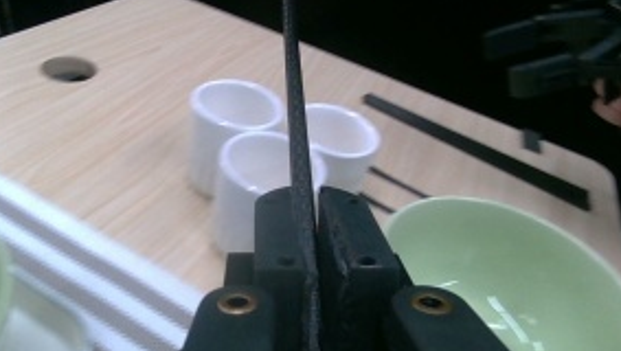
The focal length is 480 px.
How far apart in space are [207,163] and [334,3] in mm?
908

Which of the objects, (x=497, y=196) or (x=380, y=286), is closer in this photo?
(x=380, y=286)

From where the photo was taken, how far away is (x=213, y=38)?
1.828ft

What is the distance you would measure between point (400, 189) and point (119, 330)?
26.0cm

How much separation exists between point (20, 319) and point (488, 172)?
41.5 cm

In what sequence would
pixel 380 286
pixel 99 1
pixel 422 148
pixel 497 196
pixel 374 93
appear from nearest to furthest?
pixel 380 286
pixel 497 196
pixel 422 148
pixel 374 93
pixel 99 1

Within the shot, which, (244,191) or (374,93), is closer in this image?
(244,191)

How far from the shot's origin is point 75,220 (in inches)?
11.61

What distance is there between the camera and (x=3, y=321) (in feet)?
0.543

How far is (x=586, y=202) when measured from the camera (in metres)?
0.480

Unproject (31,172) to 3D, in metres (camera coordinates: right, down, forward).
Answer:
(-0.197, -0.003, 0.317)

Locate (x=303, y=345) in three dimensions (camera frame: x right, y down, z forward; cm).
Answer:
(-0.1, 2.8, 7.8)

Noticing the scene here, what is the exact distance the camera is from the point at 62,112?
377mm

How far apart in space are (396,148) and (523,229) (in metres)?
0.199

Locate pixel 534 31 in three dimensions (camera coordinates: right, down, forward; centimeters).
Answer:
(18.4, -11.9, 42.0)

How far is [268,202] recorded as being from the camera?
98 mm

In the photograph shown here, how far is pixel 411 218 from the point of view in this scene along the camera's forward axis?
26.9 cm

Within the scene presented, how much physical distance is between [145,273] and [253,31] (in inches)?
15.77

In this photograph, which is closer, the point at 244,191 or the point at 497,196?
the point at 244,191

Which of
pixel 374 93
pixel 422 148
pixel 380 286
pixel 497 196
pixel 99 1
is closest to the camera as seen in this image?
pixel 380 286

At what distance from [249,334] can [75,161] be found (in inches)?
12.70

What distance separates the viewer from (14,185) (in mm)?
303

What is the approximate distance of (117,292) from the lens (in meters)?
0.262
